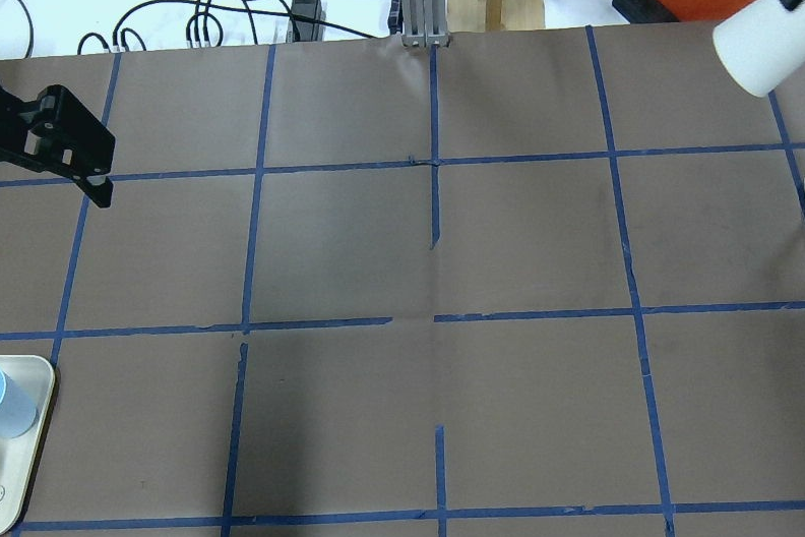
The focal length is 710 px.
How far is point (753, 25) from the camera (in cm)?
59.6
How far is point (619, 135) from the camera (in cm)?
98.5
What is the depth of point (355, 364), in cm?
86.8
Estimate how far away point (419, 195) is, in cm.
95.8
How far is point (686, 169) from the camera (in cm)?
95.2
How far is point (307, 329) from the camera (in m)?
0.888
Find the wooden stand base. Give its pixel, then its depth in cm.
(493, 9), 113.2 cm
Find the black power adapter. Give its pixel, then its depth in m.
(305, 23), 1.179 m
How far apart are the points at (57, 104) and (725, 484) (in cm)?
72.3
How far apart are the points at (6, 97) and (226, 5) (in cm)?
91.7
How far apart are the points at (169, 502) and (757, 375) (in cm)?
69.5
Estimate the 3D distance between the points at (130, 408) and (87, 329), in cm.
12.8
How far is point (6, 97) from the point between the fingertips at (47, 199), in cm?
11.1
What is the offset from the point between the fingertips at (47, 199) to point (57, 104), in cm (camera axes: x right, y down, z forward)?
5.7, -4.0, -9.7
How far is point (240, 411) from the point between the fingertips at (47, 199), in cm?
38.2
